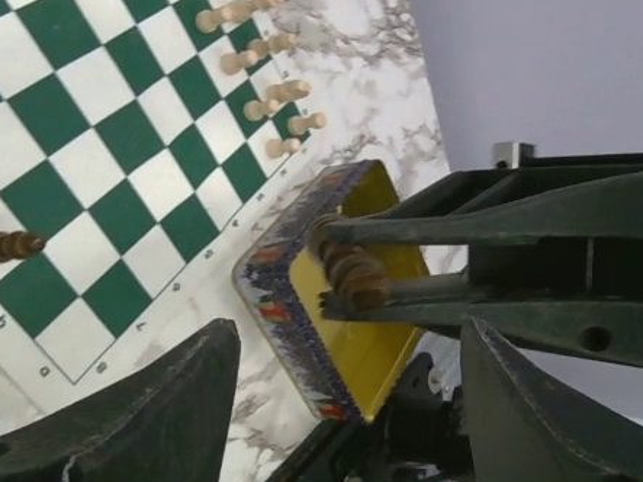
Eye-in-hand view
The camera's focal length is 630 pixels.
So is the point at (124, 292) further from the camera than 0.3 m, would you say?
Yep
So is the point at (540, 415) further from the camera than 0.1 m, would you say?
Nope
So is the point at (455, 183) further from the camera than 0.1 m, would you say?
Yep
